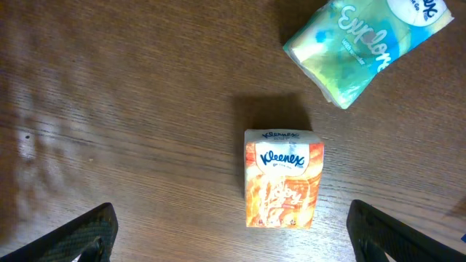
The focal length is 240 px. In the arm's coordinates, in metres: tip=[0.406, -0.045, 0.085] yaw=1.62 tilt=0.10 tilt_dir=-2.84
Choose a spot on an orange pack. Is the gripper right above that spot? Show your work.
Orange pack: at (284, 151)
Going straight down, the gripper lands at: (236, 133)
Gap right in the picture ≈ 0.032 m
Gap up in the picture ≈ -0.002 m
Picture right, in the arm's axes = (cos(yaw), sin(yaw)) = (cos(1.62), sin(1.62)) = (-0.049, 0.999)
Picture up, in the arm's axes = (-sin(yaw), cos(yaw)) = (-0.999, -0.049)
Move = gap right × picture right + gap up × picture up = 0.032 × (-0.049, 0.999) + (-0.002) × (-0.999, -0.049) = (0.000, 0.032) m
New position = tip + move = (0.406, -0.045) + (0.000, 0.032) = (0.406, -0.013) m
Length of the move = √(0.000² + 0.032²) = 0.032 m
Lined up (within 0.02 m)? 0.032 ≥ 0.02, so no
